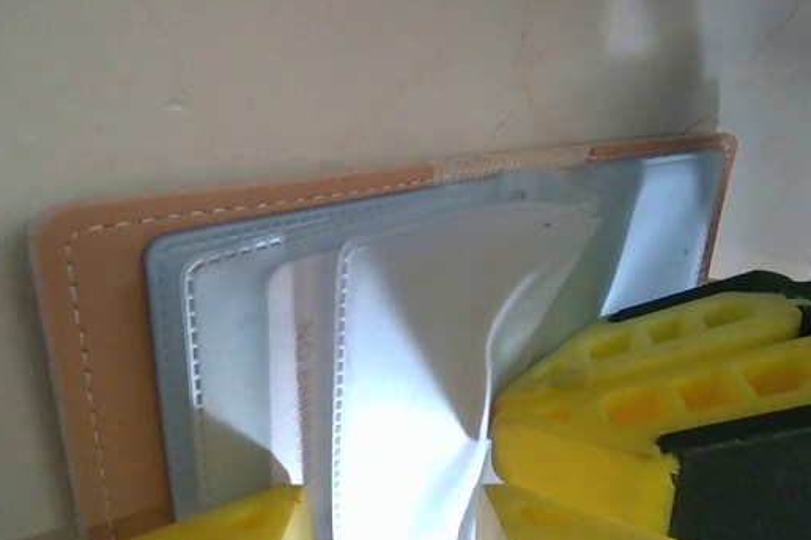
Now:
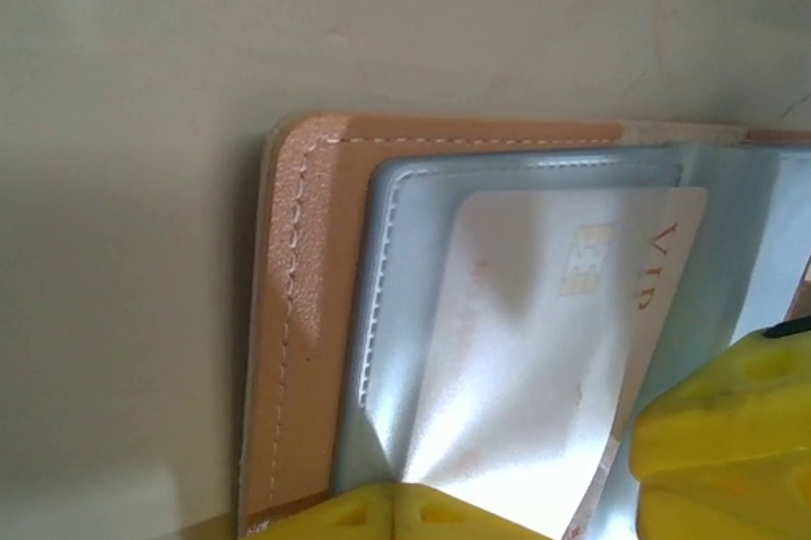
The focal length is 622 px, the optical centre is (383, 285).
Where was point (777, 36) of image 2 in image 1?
[658, 65]
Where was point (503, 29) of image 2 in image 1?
[351, 85]
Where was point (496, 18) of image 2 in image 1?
[343, 76]
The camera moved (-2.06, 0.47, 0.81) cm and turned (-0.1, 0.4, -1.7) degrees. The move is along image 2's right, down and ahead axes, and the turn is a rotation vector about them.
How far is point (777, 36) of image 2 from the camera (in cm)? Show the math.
Match in image 1: (658, 65)
Lens distortion: small
Without the rotation = (658, 65) rotated by (0.1, -0.4, 1.7) degrees = (659, 73)
Parallax in x = 659 − 777 = -118 px
Pixels from centre = 659 − 383 = 276 px
Depth = (focal length × move right − pixels from centre × move ahead) ÷ parallax = (622 × (-2.06) − 276 × 0.81) ÷ (-118) = (-1281.32 − 223.56) ÷ (-118) = -1504.88 ÷ (-118) = 12.8 cm
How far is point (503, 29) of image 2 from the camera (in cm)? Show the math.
Match in image 1: (351, 85)
Lens distortion: small
Without the rotation = (351, 85) rotated by (0.1, -0.4, 1.7) degrees = (353, 83)
Parallax in x = 353 − 503 = -150 px
Pixels from centre = 353 − 383 = -30 px
Depth = (focal length × move right − pixels from centre × move ahead) ÷ parallax = (622 × (-2.06) − (-30) × 0.81) ÷ (-150) = (-1281.32 − (-24.3)) ÷ (-150) = -1257.02 ÷ (-150) = 8.4 cm
